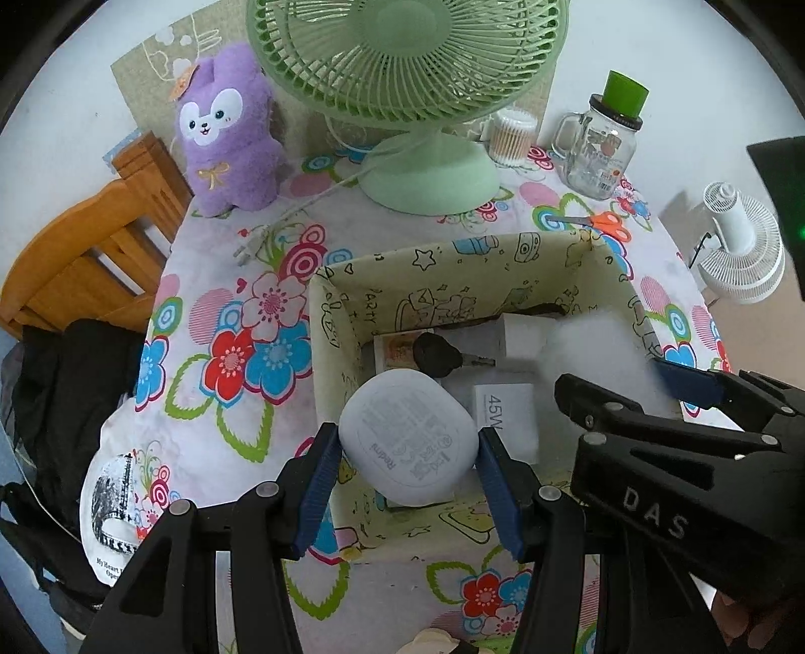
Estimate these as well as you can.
Question: Identify the black car key and give its position relative to the camera as x, y, z in m, using the axes x right, y down, z forward.
Answer: (0.021, 0.003, 0.205)

Question: What are the coordinates, in m, of the purple plush toy in a camera-centered frame with axes x right, y down, z forward?
Answer: (-0.195, -0.234, 0.234)

Question: Where would the green table fan be in the camera's coordinate system (x right, y down, z forward)? Give x, y, z in m.
Answer: (0.026, -0.204, 0.309)

